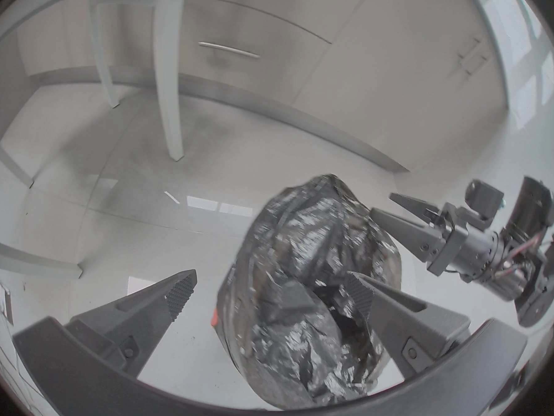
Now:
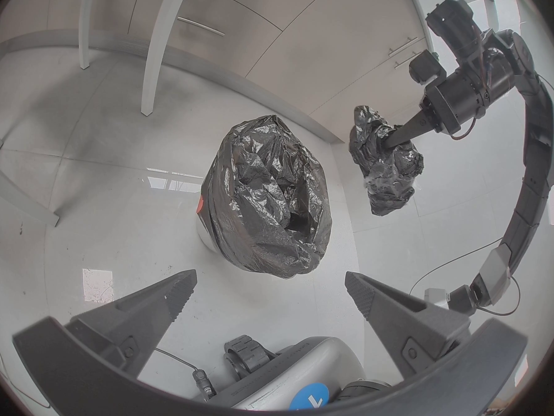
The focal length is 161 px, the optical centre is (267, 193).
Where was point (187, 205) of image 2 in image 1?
[217, 272]
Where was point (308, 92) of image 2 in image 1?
[368, 117]
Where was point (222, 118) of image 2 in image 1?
[265, 156]
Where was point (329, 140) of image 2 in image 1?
[392, 169]
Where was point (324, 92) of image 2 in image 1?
[386, 116]
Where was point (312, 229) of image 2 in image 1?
[369, 365]
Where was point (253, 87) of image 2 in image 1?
[301, 116]
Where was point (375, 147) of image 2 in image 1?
moved
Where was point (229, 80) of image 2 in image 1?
[273, 109]
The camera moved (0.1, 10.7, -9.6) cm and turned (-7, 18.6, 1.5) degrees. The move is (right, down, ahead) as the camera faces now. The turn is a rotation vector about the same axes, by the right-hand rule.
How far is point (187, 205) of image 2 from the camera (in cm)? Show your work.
Same point in image 1: (217, 272)
Lens distortion: too large to triangulate
Estimated depth ~ 38.5 cm
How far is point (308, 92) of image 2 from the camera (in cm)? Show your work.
Same point in image 1: (368, 117)
Lens distortion: too large to triangulate
Estimated depth ~ 62.7 cm
